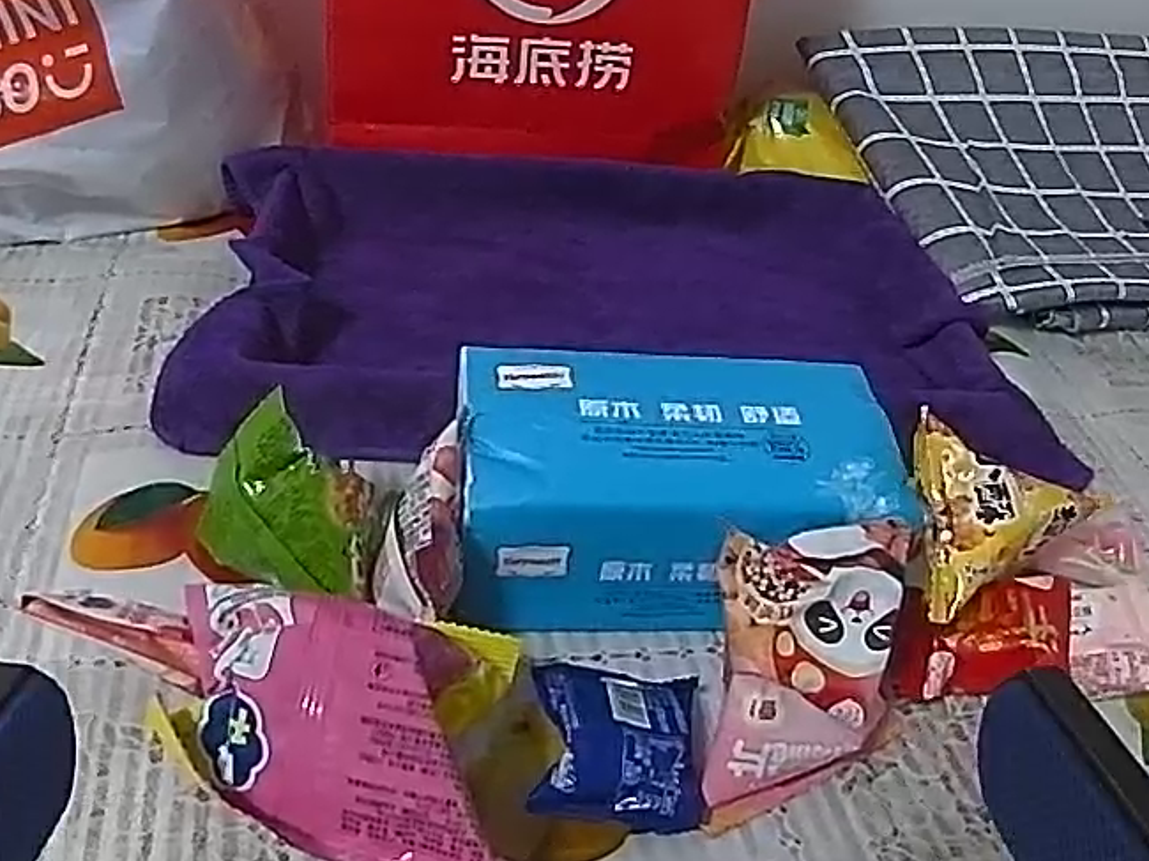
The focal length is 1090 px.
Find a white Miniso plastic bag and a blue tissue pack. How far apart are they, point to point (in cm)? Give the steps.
White Miniso plastic bag: at (32, 48), depth ~ 47.7 cm
Blue tissue pack: at (601, 472), depth ~ 34.3 cm
Gap across the image ~ 32.5 cm
Depth gap = 47.7 - 34.3 = 13.4 cm
Total distance = sqrt(gap across the image**2 + depth gap**2) = sqrt(32.5**2 + 13.4**2) = 35.2 cm
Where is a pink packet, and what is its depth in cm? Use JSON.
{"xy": [317, 736], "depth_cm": 25.2}
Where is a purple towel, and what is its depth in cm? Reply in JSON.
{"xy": [386, 264], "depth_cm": 54.0}
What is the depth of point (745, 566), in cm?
30.3
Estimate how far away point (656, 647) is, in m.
0.357
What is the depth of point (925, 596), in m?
0.337
